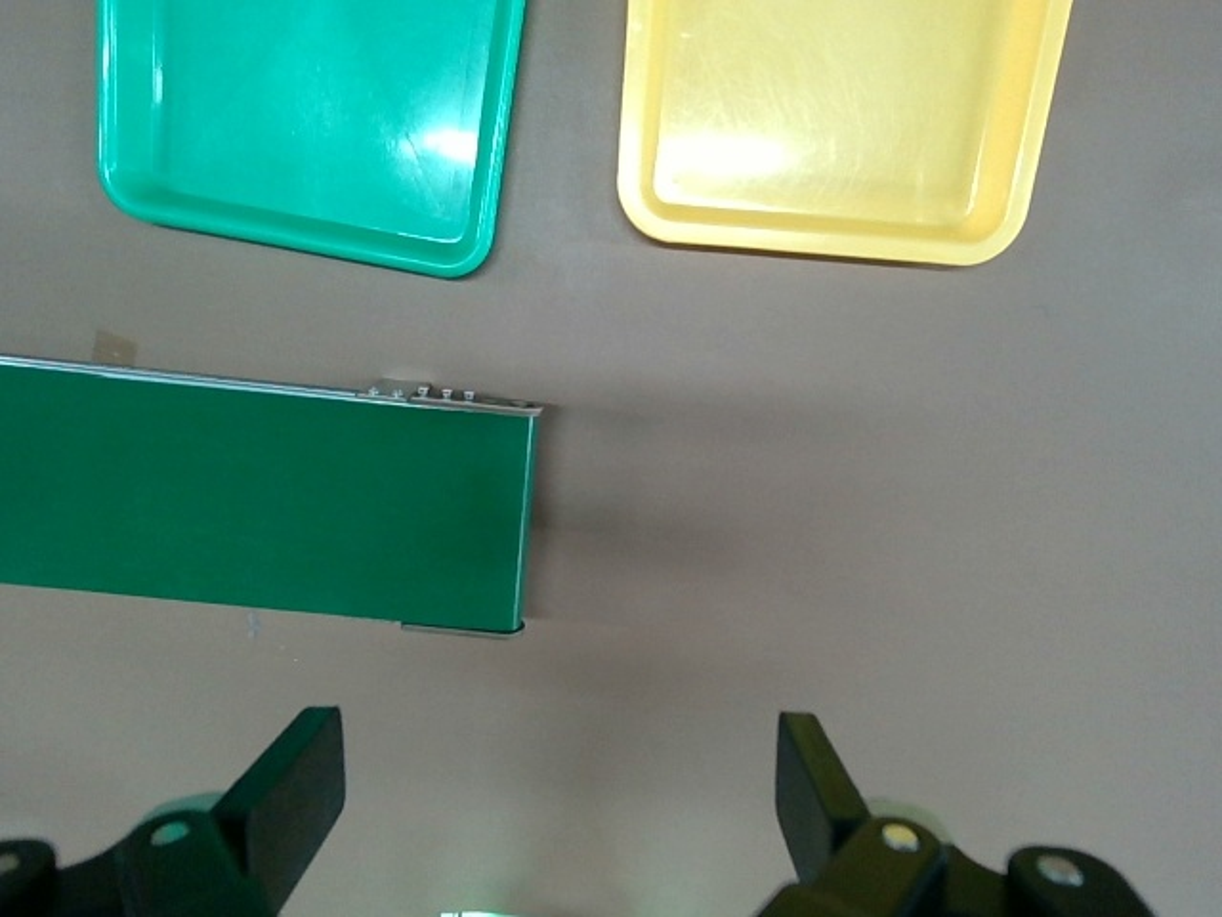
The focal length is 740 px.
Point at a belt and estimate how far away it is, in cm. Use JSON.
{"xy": [251, 497], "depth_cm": 47.3}
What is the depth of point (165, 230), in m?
0.498
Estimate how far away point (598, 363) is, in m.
0.523
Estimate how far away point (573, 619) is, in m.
0.574
